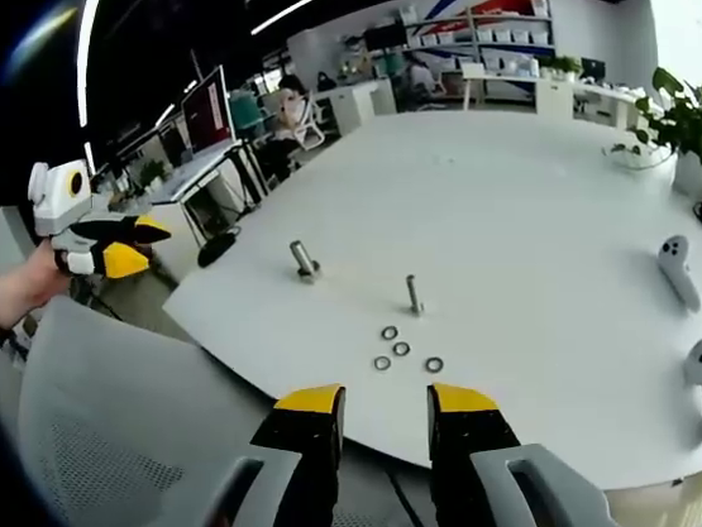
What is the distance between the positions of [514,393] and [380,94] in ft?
14.702

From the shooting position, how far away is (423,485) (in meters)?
0.165

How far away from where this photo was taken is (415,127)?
34.70 inches

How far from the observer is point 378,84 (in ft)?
11.744

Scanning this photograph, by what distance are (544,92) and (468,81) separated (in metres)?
0.912

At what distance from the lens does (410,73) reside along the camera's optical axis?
367.2 cm

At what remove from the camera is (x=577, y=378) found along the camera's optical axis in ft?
0.581

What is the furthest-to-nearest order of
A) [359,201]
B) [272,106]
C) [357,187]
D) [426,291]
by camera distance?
[272,106], [357,187], [359,201], [426,291]

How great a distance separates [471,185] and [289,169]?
2358 mm

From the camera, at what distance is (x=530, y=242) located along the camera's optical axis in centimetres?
32.8

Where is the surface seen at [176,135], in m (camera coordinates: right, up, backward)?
(-3.197, 2.294, -3.685)

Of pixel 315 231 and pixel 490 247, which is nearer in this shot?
pixel 490 247

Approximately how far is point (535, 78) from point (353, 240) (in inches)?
119.07

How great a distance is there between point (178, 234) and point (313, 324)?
7.337 ft

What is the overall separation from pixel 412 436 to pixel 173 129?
5.422 meters

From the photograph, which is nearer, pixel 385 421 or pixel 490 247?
pixel 385 421

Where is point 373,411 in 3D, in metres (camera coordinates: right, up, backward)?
(0.020, -0.146, -0.236)

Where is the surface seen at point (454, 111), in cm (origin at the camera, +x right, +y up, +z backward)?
(43.0, 66.1, -96.2)

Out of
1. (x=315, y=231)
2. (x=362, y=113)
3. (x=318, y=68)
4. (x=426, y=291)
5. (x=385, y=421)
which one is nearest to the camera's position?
(x=385, y=421)

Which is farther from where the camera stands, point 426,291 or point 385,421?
point 426,291

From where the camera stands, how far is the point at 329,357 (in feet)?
0.985

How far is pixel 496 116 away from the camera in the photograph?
2.675ft

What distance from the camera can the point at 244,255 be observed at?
0.535 m
